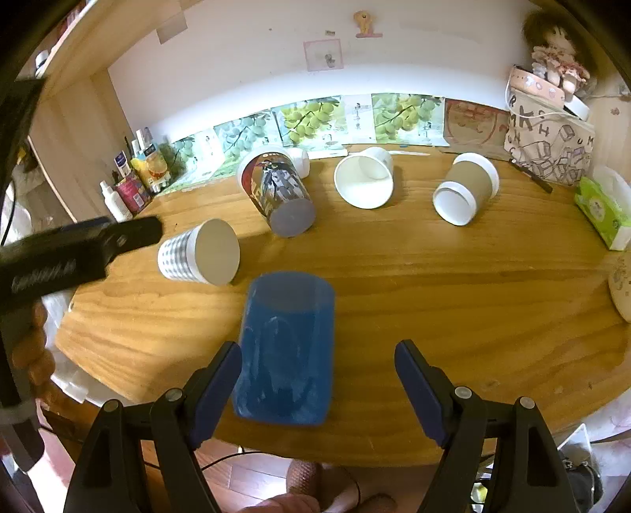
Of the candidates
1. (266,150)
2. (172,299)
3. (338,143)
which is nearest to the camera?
(172,299)

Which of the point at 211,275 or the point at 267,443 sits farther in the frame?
the point at 211,275

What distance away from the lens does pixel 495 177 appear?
22.1cm

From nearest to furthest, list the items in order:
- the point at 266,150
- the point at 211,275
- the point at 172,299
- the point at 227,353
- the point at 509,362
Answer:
1. the point at 227,353
2. the point at 509,362
3. the point at 211,275
4. the point at 172,299
5. the point at 266,150

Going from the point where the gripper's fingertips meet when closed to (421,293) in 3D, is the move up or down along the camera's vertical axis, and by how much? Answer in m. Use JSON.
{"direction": "up", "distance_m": 0.023}

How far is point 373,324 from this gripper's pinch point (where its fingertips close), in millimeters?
82

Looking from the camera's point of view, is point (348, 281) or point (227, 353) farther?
point (348, 281)

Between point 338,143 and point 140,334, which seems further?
point 338,143

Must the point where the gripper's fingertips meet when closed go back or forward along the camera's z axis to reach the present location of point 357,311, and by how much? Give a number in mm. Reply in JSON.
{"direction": "forward", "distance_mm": 80}

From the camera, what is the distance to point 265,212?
0.256m

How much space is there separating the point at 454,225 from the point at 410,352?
218 millimetres

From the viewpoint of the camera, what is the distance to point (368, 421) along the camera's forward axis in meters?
0.150

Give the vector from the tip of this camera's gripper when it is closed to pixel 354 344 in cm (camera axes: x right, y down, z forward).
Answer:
(2.7, 1.7, 6.2)

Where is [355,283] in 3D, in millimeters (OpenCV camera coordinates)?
(33, 4, 228)

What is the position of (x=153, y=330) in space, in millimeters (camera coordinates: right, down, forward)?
(-196, 62, 234)

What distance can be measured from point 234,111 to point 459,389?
59.2cm

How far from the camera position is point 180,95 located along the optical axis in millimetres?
378

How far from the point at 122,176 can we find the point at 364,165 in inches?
21.75

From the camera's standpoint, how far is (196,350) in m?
0.210

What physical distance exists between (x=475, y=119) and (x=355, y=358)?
0.537m

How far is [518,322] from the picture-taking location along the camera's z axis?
167 millimetres

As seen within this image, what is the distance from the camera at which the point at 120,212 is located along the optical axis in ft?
1.395

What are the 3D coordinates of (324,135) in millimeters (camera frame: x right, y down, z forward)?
(11, -311, 464)

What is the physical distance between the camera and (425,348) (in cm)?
17.6

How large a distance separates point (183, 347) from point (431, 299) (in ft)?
0.806

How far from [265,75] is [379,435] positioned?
0.586 m

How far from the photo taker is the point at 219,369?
0.087 meters
